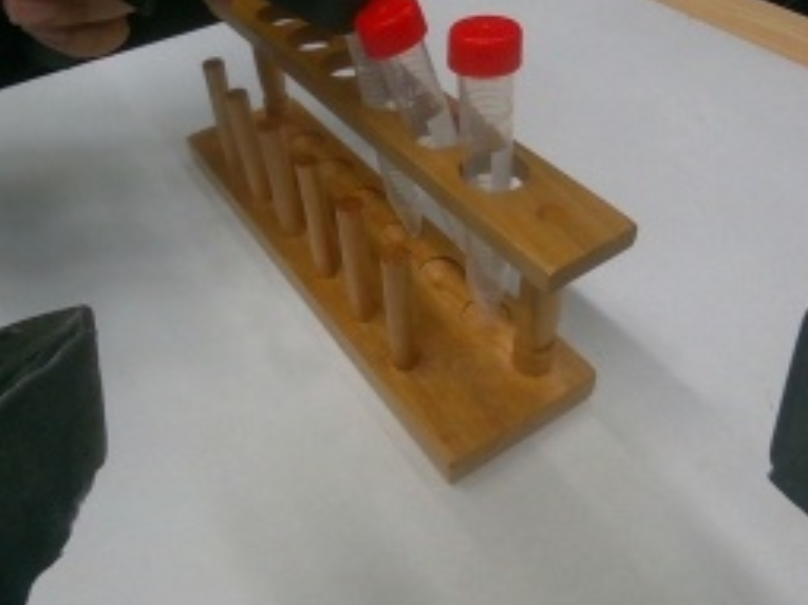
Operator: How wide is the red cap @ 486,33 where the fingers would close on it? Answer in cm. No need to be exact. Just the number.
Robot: 2
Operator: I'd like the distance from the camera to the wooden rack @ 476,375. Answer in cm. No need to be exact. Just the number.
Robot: 25
